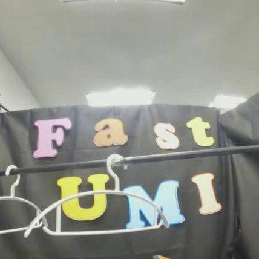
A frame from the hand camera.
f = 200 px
Checking: how far is the point at 12,143 from my camera right now in inches? 39.0 inches, roughly.
Which one is deeper in the image, the point at 15,160 or the point at 30,216? It's the point at 15,160.
Estimate the camera's range to the point at 27,211. I need it in inches. The camera is 32.2 inches from the point at 27,211.
Is the point at 22,153 in excess of 30 inches from the lens? Yep.
please estimate depth for the point at 0,184
I need it in inches. I'd estimate 33.6 inches.
Distance of the point at 12,143 relative to the point at 0,184 in inches? It comes to 11.2 inches.
Give me the range from the camera to the point at 39,196. I need it in inches. 34.3 inches.
Can you measure the point at 15,160 to the point at 27,211 in inches? Approximately 13.6 inches.
